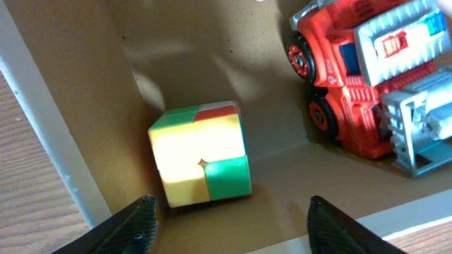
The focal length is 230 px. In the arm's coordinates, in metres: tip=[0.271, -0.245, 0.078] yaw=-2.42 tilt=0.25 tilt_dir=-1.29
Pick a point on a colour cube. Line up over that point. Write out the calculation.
Colour cube: pixel (195, 133)
Where the gripper would land: (219, 172)
Gap right in the image ~ -0.013 m
Gap up in the image ~ 0.023 m
Image right, in the arm's axes = (cos(yaw), sin(yaw)) = (cos(-2.42), sin(-2.42)) = (-0.751, -0.661)
Image up, in the arm's axes = (-sin(yaw), cos(yaw)) = (0.661, -0.751)
Move = gap right * image right + gap up * image up = -0.013 * (-0.751, -0.661) + 0.023 * (0.661, -0.751) = (0.025, -0.009) m
Target = tip + move = (0.271, -0.245) + (0.025, -0.009) = (0.296, -0.254) m
Distance to move = sqrt(0.025**2 + (-0.009)**2) = 0.027 m
Lined up before moving (within 0.02 m)? 0.027 >= 0.02, so no
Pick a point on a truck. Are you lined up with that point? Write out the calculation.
Truck: pixel (366, 44)
Where the gripper would land: (219, 172)
Gap right in the image ~ 0.064 m
Gap up in the image ~ 0.069 m
Image right, in the arm's axes = (cos(yaw), sin(yaw)) = (cos(-2.42), sin(-2.42)) = (-0.751, -0.661)
Image up, in the arm's axes = (-sin(yaw), cos(yaw)) = (0.661, -0.751)
Move = gap right * image right + gap up * image up = 0.064 * (-0.751, -0.661) + 0.069 * (0.661, -0.751) = (-0.002, -0.094) m
Target = tip + move = (0.271, -0.245) + (-0.002, -0.094) = (0.269, -0.339) m
Distance to move = sqrt((-0.002)**2 + (-0.094)**2) = 0.094 m
Lined up (within 0.02 m)? 0.094 >= 0.02, so no
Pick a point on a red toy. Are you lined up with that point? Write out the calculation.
Red toy: pixel (346, 113)
Where the gripper would land: (219, 172)
Gap right in the image ~ 0.076 m
Gap up in the image ~ 0.033 m
Image right, in the arm's axes = (cos(yaw), sin(yaw)) = (cos(-2.42), sin(-2.42)) = (-0.751, -0.661)
Image up, in the arm's axes = (-sin(yaw), cos(yaw)) = (0.661, -0.751)
Move = gap right * image right + gap up * image up = 0.076 * (-0.751, -0.661) + 0.033 * (0.661, -0.751) = (-0.035, -0.075) m
Target = tip + move = (0.271, -0.245) + (-0.035, -0.075) = (0.236, -0.320) m
Distance to move = sqrt((-0.035)**2 + (-0.075)**2) = 0.083 m
Lined up (within 0.02 m)? 0.083 >= 0.02, so no
